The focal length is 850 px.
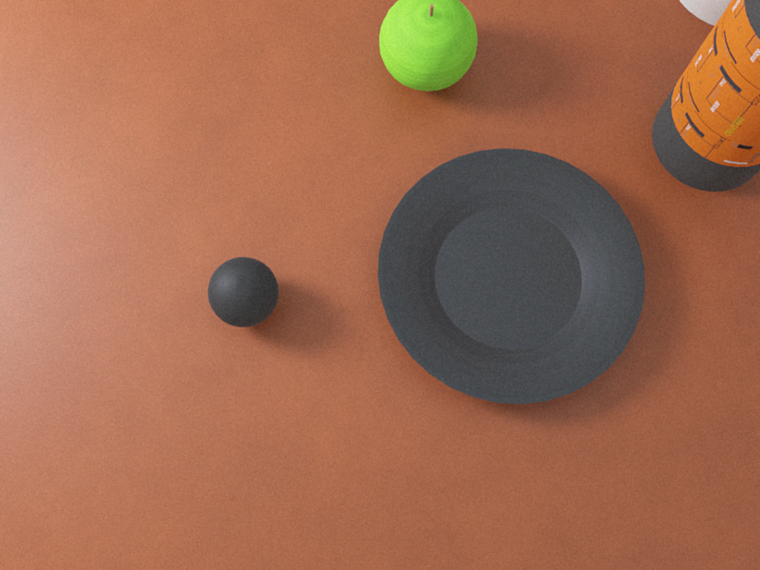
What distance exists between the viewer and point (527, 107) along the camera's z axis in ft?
1.887

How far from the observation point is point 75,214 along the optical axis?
55.4 centimetres

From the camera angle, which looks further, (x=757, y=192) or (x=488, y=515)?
(x=757, y=192)

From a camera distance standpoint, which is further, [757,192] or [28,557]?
[757,192]

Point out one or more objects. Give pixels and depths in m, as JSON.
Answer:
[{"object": "plate", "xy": [511, 276], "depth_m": 0.538}]

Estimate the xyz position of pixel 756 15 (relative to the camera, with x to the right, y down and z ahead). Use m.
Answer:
(0.183, -0.131, 0.414)

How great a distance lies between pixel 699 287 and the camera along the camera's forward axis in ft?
1.772

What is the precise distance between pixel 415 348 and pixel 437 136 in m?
0.149

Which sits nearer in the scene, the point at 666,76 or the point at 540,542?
the point at 540,542

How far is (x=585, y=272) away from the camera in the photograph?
1.764 feet

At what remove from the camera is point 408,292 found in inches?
20.74

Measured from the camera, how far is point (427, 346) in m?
0.515

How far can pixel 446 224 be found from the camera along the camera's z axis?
545 millimetres

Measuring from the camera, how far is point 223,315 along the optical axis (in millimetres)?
503

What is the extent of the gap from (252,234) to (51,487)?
0.641ft

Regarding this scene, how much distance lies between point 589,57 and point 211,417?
34.9cm

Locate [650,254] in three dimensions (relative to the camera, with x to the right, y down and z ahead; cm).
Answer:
(17.4, -2.0, 54.6)

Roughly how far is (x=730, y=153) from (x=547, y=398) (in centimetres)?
18.2
